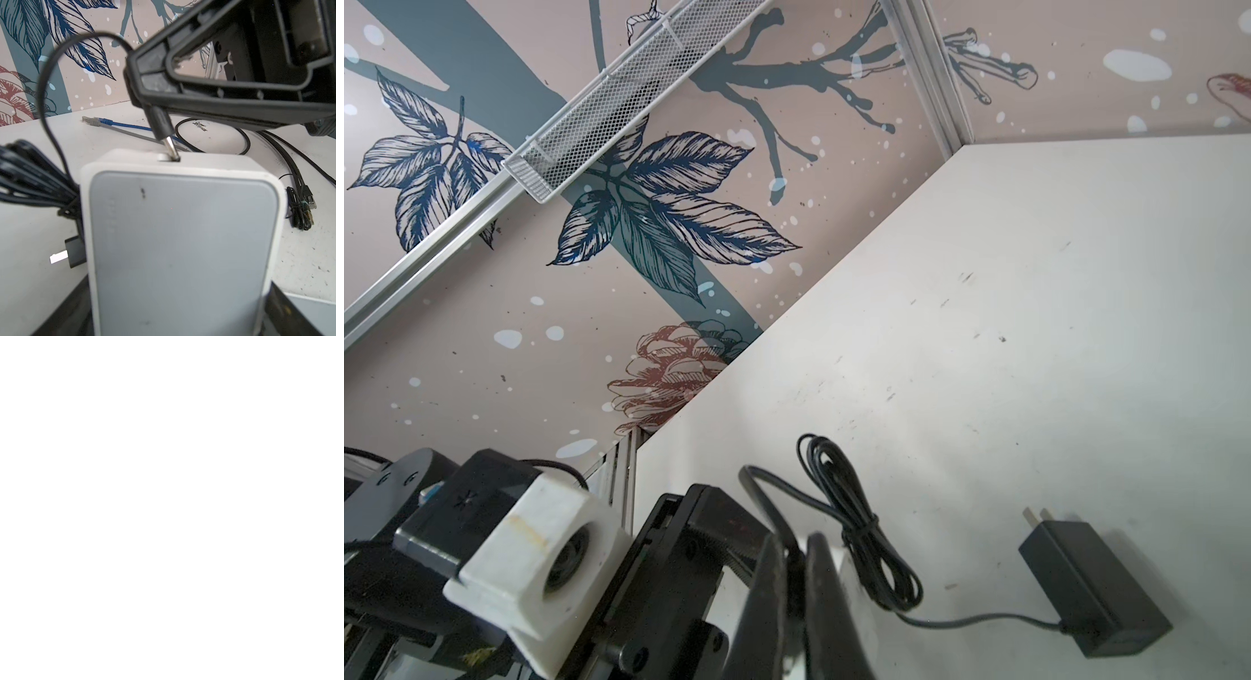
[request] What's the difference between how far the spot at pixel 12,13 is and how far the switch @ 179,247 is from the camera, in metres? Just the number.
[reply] 0.302
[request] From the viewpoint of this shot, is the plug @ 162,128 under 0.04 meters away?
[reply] No
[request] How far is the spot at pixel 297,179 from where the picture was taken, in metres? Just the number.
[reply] 0.330
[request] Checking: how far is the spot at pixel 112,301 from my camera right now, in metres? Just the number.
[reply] 0.075
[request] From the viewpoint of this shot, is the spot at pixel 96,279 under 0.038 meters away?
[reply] No
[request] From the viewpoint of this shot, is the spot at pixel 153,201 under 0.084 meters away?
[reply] Yes
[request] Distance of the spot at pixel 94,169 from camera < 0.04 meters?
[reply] No
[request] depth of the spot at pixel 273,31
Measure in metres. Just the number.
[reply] 0.074
